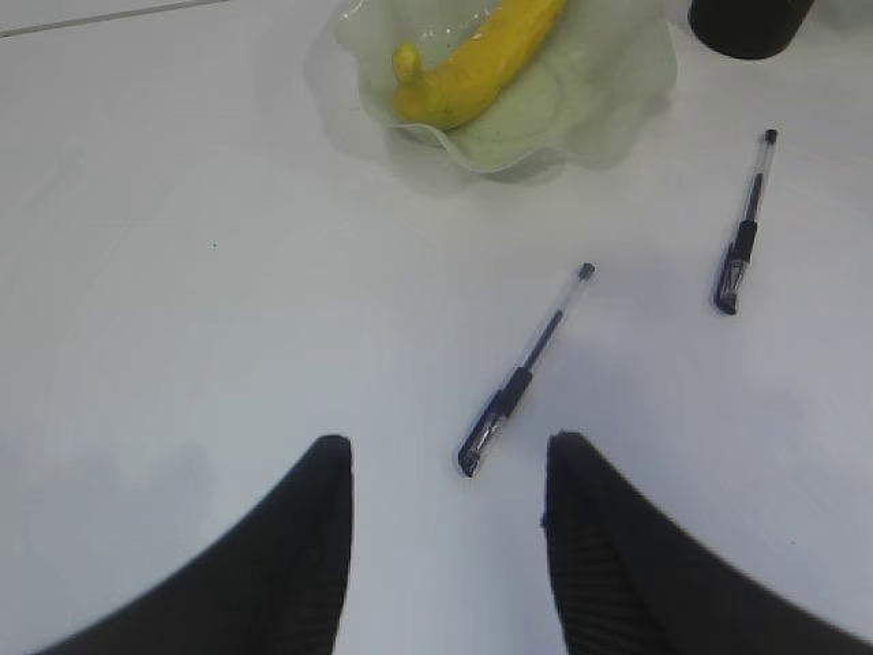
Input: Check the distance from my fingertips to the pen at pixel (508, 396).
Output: ~25.5 cm.
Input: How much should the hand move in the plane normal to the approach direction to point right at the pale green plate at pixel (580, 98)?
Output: 9.6 cm to the right and 3.8 cm up.
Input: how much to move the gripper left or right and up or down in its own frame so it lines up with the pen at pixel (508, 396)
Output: 3.5 cm to the right and 10.8 cm down.
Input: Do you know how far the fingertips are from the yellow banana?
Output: ~33.9 cm.
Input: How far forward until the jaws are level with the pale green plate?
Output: ~39.5 cm.
